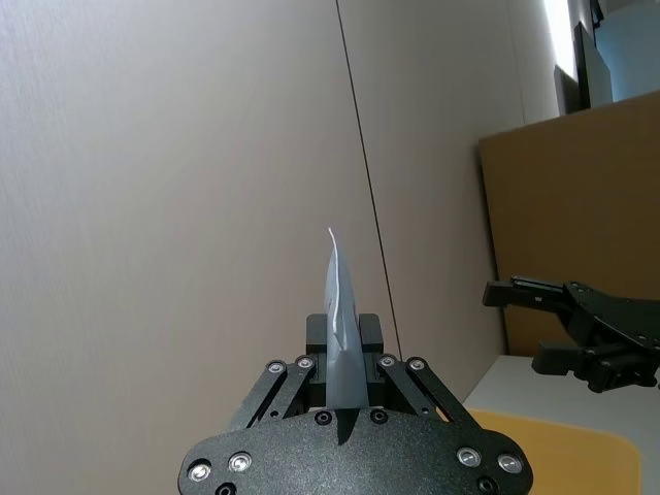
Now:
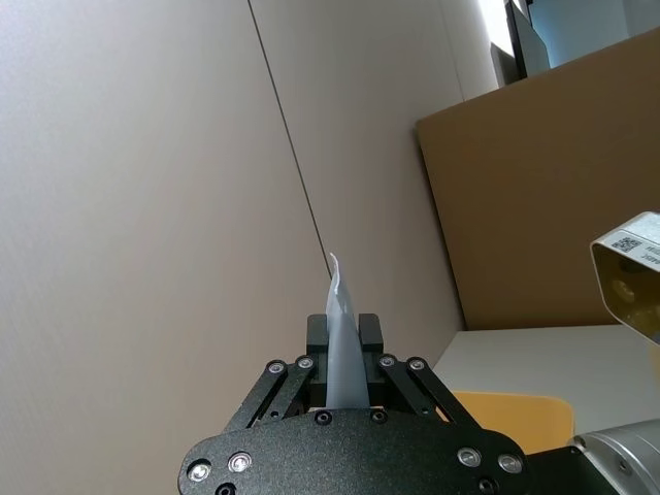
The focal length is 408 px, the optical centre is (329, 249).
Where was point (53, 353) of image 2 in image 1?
[142, 332]
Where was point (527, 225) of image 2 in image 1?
[585, 257]
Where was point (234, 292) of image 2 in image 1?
[300, 293]
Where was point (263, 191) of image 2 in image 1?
[334, 196]
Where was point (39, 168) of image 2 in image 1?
[148, 157]
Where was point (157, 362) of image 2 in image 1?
[228, 352]
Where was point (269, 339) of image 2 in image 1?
hidden
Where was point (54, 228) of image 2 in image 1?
[154, 214]
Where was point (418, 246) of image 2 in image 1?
[469, 266]
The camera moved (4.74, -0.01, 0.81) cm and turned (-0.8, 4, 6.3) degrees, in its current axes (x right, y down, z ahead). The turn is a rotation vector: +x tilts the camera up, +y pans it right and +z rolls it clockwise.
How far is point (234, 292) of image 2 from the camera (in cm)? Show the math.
In image 1: (300, 293)
Lens distortion: small
Without the rotation = (300, 293) rotated by (0.8, -4, -6.3) degrees = (276, 292)
Disparity in x = 276 - 234 = 42 px
Pixels from centre = 276 - 329 = -53 px
Depth = (focal length * move right - pixels from centre * move ahead) / disparity = (408 * 4.74 - (-53) * 0.81) / 42 = (1933.92 - (-42.93)) / 42 = 1976.85 / 42 = 47.1 cm
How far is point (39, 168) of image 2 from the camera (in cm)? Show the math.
In image 1: (148, 157)
Lens distortion: small
Without the rotation = (148, 157) rotated by (0.8, -4, -6.3) degrees = (102, 170)
Disparity in x = 102 - 39 = 63 px
Pixels from centre = 102 - 329 = -227 px
Depth = (focal length * move right - pixels from centre * move ahead) / disparity = (408 * 4.74 - (-227) * 0.81) / 63 = (1933.92 - (-183.87)) / 63 = 2117.79 / 63 = 33.6 cm
